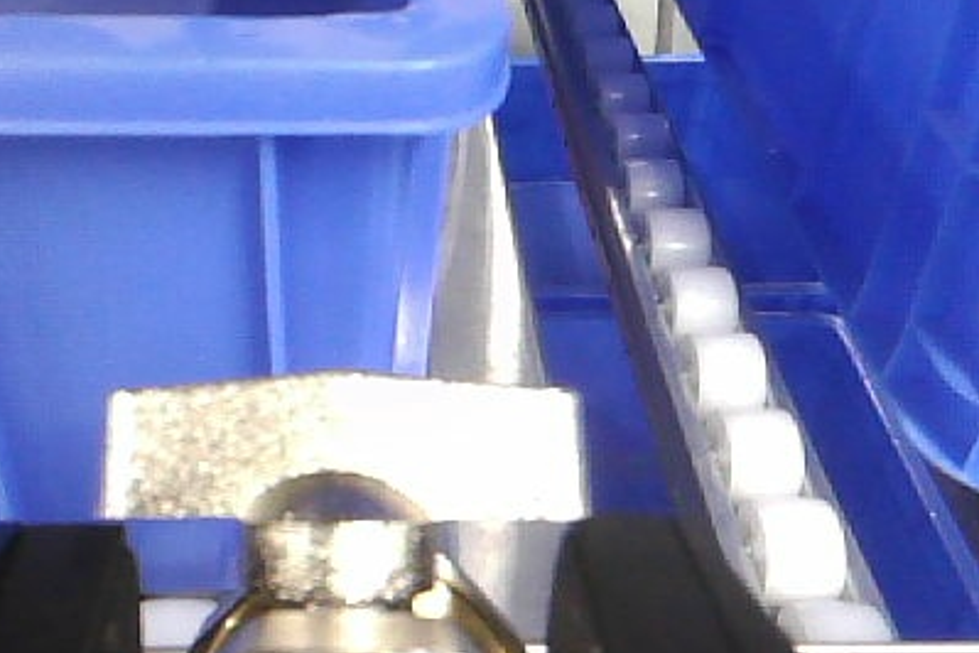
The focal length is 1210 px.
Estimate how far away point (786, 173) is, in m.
0.465
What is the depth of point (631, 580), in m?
0.097
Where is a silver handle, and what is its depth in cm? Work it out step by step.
Position in the image: (342, 445)
Endpoints: (105, 452), (581, 444)
Span in the image = sqrt((581 - 105)**2 + (452 - 444)**2) = 476 px
Real span ~ 4.6 cm
Depth = focal length * real span / span in the image = 1210 * 4.6 / 476 = 11.7 cm
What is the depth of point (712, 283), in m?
0.419
